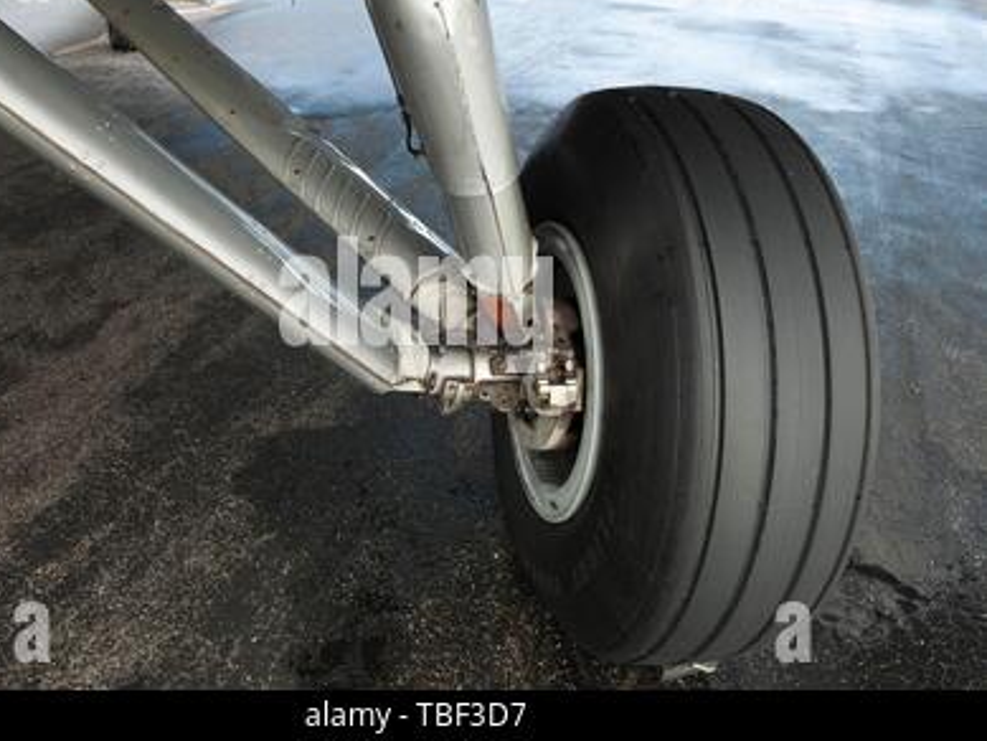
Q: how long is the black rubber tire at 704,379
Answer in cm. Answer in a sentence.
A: Lengthwise, the black rubber tire at 704,379 comes in at around 70.0 cm.
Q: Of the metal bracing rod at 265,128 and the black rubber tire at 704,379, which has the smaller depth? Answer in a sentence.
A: The nearer to the camera, of the metal bracing rod at 265,128 and the black rubber tire at 704,379, is the black rubber tire.
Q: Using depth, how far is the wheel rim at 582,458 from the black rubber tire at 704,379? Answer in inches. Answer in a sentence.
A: A string stretched from the wheel rim at 582,458 to the black rubber tire at 704,379 would measure 10.5 in.
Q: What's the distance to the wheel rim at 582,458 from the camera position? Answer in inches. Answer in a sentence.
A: The camera sees the wheel rim at 582,458 at a depth of 77.2 in.
